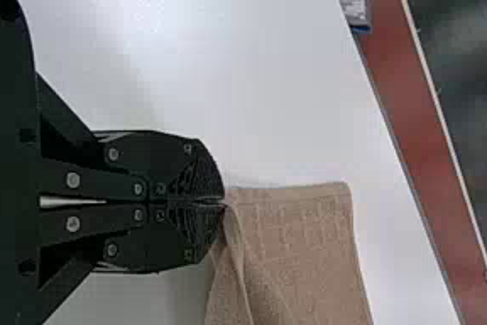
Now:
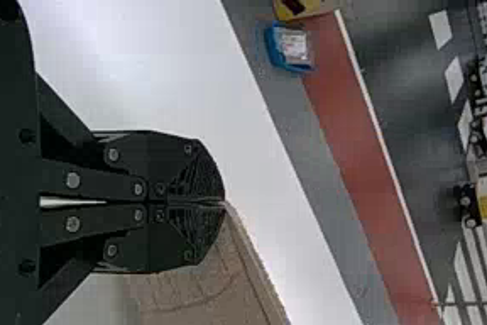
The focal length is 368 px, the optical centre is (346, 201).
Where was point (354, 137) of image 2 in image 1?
[410, 102]
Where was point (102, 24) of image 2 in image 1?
out of view
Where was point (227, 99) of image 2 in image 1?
[324, 43]
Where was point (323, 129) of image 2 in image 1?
[380, 93]
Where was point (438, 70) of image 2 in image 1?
out of view
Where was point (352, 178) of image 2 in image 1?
[408, 144]
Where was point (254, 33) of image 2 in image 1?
out of view
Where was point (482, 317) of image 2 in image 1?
out of view
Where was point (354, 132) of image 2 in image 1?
[410, 97]
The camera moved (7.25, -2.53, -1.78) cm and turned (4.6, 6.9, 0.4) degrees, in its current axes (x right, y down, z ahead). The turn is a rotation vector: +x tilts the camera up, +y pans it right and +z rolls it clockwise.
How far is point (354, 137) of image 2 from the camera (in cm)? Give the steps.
Match in image 1: (410, 102)
Lens distortion: small
Without the rotation = (410, 102) rotated by (-4.6, -6.9, -0.4) degrees = (364, 134)
Parallax in x = 364 - 354 = 10 px
Pixels from centre = 364 - 346 = 18 px
Depth = (focal length * move right - pixels from centre * move ahead) / parallax = (368 * 7.25 - 18 * (-1.78)) / 10 = (2668 - (-32.04)) / 10 = 2700.04 / 10 = 270.0 cm
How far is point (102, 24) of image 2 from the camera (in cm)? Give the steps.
Match in image 1: out of view, so can't triangulate
Estimated depth: about 35.4 cm
